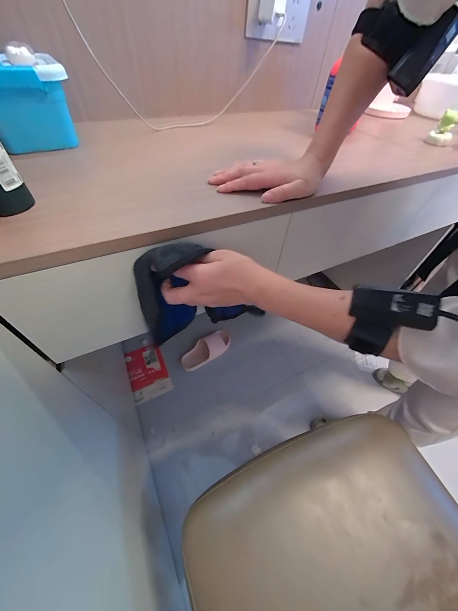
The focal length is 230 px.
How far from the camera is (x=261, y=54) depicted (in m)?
0.590

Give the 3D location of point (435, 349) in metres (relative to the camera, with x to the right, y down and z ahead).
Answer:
(0.187, 0.039, 0.209)

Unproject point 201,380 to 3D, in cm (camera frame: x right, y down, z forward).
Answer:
(-11.5, 31.2, 96.5)

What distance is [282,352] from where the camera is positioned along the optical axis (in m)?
1.036

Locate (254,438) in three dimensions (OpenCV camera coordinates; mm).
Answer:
(92, 484, 845)

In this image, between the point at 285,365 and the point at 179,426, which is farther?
the point at 285,365

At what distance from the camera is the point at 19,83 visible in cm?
33.4

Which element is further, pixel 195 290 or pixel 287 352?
pixel 287 352

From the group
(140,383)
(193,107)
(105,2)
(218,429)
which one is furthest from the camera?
(140,383)

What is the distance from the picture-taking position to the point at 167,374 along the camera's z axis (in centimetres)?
97.3

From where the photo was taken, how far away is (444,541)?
0.360 metres

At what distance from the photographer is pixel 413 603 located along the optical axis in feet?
1.041

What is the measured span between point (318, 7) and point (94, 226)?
824 mm

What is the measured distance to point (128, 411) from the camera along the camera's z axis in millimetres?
878

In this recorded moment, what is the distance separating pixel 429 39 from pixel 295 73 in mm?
562

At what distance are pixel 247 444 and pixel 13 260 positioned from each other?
33.84 inches

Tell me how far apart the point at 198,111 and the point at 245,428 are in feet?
3.320

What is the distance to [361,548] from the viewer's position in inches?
14.39

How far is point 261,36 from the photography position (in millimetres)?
564

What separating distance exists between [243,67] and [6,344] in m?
0.894

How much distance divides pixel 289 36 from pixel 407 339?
2.694 feet

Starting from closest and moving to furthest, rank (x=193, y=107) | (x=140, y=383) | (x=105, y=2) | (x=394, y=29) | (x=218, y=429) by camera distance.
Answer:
(x=394, y=29) < (x=105, y=2) < (x=193, y=107) < (x=218, y=429) < (x=140, y=383)
